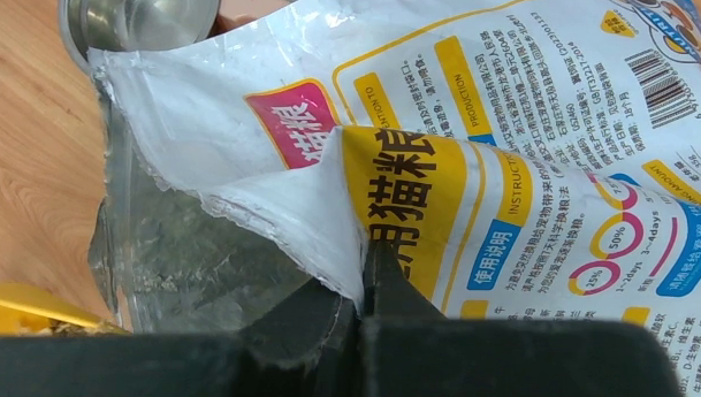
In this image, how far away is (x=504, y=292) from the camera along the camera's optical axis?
0.530ft

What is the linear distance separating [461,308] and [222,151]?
9.0 centimetres

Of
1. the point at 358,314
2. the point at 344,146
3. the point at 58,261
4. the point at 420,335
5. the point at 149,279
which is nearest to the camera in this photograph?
the point at 420,335

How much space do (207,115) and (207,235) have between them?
44mm

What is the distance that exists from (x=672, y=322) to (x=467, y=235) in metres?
0.096

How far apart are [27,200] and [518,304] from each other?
17.41 inches

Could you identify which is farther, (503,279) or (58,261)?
(58,261)

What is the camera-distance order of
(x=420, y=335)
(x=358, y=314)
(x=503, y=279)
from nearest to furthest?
1. (x=420, y=335)
2. (x=358, y=314)
3. (x=503, y=279)

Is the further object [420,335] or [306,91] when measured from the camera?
[306,91]

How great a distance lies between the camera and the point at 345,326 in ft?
0.278

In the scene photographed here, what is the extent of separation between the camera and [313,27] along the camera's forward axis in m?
0.183

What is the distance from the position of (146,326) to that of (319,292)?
0.106 metres

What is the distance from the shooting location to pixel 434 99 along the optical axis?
0.575ft

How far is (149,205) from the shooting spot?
0.180 meters

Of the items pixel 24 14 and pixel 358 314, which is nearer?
pixel 358 314

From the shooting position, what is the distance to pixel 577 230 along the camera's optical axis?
0.154m

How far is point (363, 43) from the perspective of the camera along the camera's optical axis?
179 mm

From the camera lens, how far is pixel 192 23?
0.403 m

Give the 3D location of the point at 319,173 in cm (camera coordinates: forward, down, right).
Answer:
(12.3, -0.6, -0.7)

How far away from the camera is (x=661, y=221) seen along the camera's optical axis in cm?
16.0

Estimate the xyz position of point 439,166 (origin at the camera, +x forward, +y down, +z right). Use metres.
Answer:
(0.140, -0.009, 0.026)

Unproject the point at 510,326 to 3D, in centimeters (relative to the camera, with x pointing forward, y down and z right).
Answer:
(3.4, 0.9, 1.1)

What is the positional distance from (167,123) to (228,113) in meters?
0.018
